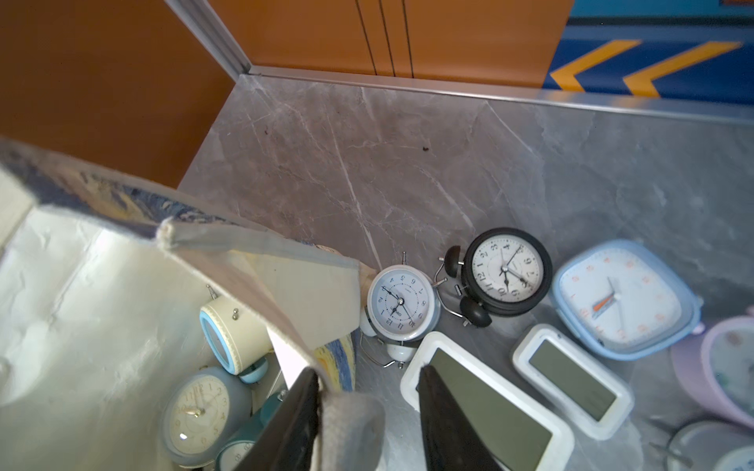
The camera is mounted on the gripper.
Could you tell me how far to the left or right the blue square clock seen at (624,298) is from the fingers?
Options: right 9in | left 9in
right 9in
The black bell clock seen at (506,271), left or right of the fingertips, and how much?
Options: left 6in | right 6in
right 6in
Quick one: lateral offset from the jaws to the smaller digital clock seen at (571,384)?
Options: left 7in | right 7in
right 7in
Based on the wrist camera, what up or down move of the end effector aligns it with the smaller digital clock seen at (571,384)?
Options: down 5in | up 5in
down 5in
Relative to my gripper, is the white bell clock seen at (401,301) on the left or the right?
Options: left | right
right
How far in front of the tool tip does the black bell clock seen at (506,271) sit along the gripper's axis, ignoring sideways offset?
Options: 7in | 3in | 1in
7in
